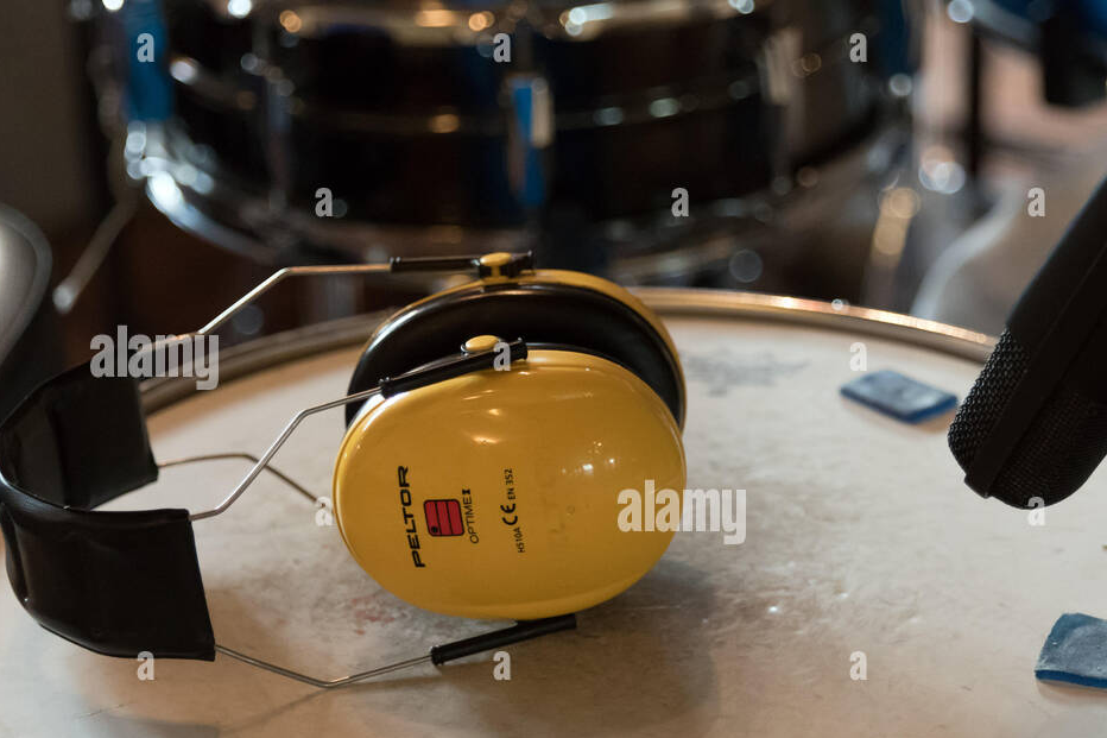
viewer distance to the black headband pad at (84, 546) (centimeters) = 63.4
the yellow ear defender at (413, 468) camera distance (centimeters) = 64.4
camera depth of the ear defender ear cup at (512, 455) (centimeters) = 64.0
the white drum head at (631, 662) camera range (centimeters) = 67.4
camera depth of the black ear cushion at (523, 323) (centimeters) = 68.8
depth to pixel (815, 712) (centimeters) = 65.4
